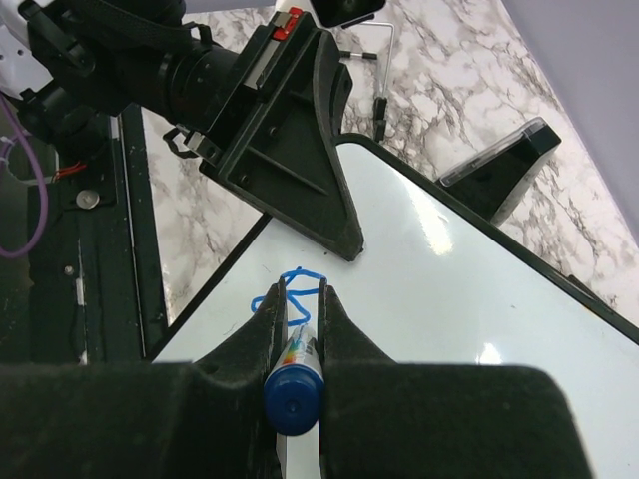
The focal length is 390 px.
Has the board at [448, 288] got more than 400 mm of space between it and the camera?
nope
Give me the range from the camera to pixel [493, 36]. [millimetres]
743
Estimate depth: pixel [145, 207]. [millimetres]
551
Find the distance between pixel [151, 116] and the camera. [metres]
0.601
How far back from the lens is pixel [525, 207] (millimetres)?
612
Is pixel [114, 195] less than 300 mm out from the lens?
nope
